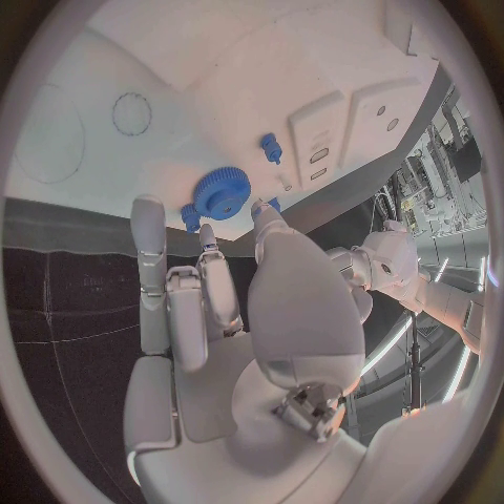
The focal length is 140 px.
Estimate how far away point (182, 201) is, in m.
0.138
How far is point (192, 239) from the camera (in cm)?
24.3
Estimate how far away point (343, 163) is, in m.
0.158
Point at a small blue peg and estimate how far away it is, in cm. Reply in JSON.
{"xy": [273, 147], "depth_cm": 10.4}
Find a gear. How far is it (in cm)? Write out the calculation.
Location: (221, 191)
Opposite edges: (193, 193), (250, 193)
Size in pixels = 250 - 193 = 57 px
Physical size ≈ 5.8 cm
Distance = focal length · physical size / size in pixels = 140 · 5.8 / 57 = 14.2 cm
